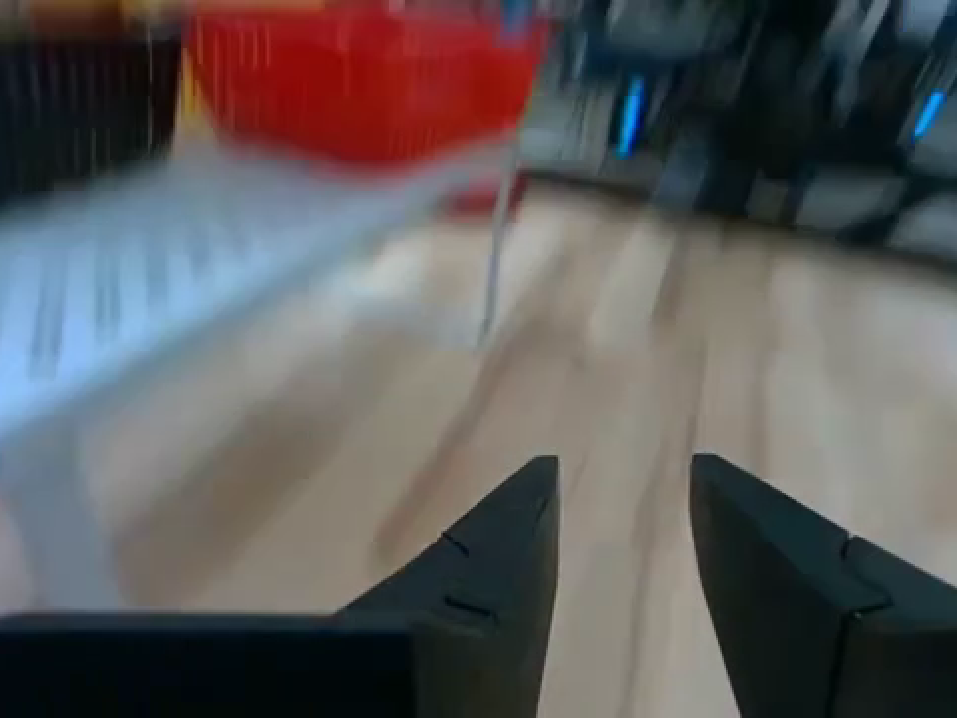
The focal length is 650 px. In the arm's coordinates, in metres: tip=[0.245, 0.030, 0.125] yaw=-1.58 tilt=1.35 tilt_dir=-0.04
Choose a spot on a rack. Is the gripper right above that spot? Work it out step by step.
Rack: at (166, 240)
Spot straight below the gripper: below the picture
Error right in the picture ≈ -0.132 m
Error up in the picture ≈ 0.103 m
Picture right, in the arm's axes = (cos(yaw), sin(yaw)) = (cos(-1.58), sin(-1.58)) = (-0.009, -1.000)
Picture up, in the arm's axes = (-sin(yaw), cos(yaw)) = (1.000, -0.009)
Move = error right × picture right + error up × picture up = -0.132 × (-0.009, -1.000) + 0.103 × (1.000, -0.009) = (0.104, 0.131) m
New position = tip + move = (0.245, 0.030) + (0.104, 0.131) = (0.349, 0.161) m
Length of the move = √(0.104² + 0.131²) = 0.167 m
Lined up (within 0.02 m)? 0.167 ≥ 0.02, so no
